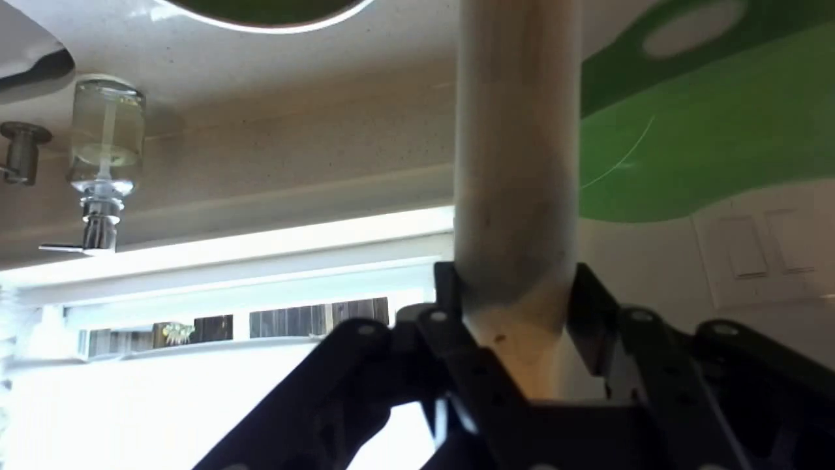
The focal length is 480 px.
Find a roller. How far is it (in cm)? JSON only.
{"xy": [518, 144], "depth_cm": 13.5}
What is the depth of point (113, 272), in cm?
68.1
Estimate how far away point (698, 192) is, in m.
0.32
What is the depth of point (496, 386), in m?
0.09
